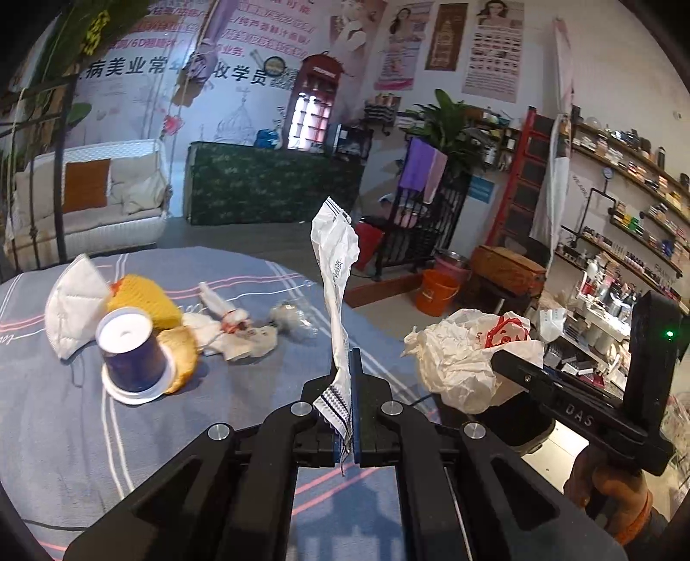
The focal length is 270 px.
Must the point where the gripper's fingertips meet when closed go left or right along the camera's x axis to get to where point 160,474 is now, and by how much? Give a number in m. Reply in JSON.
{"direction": "left", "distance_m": 0.048}

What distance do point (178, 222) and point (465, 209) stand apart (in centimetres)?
266.8

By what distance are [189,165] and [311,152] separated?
4.350 ft

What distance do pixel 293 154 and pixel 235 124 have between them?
71.3 centimetres

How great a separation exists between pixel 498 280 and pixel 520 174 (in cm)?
96.9

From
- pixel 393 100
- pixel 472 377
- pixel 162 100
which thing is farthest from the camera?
pixel 393 100

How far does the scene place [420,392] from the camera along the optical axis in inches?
11.35

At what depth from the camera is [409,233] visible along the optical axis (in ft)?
6.133

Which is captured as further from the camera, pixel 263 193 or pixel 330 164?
pixel 330 164

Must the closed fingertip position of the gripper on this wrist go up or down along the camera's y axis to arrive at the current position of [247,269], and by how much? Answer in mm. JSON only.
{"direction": "up", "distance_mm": 73}

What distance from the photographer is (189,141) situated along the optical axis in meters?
1.877

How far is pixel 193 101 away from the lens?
5.496 feet

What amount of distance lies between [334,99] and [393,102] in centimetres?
69.4

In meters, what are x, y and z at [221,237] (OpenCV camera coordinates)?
(-0.985, -0.416, 1.901)

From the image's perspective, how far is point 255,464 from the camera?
2.10 inches

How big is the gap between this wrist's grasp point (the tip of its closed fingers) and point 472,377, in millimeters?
100

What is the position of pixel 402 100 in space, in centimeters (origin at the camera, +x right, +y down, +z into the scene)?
(63.3, -213.5, 238.3)

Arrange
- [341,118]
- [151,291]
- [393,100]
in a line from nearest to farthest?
[151,291]
[393,100]
[341,118]

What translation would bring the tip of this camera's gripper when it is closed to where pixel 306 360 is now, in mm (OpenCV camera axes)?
(-47, 49, 177)

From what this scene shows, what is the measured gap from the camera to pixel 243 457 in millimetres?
61

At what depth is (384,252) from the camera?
1.749m

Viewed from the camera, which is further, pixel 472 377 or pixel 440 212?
pixel 440 212

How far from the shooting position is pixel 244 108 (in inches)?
80.96

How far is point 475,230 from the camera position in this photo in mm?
2195

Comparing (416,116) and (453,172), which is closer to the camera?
(453,172)

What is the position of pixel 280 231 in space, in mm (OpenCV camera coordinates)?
(-585, -522, 2288)

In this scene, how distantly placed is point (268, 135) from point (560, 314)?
2.873 meters
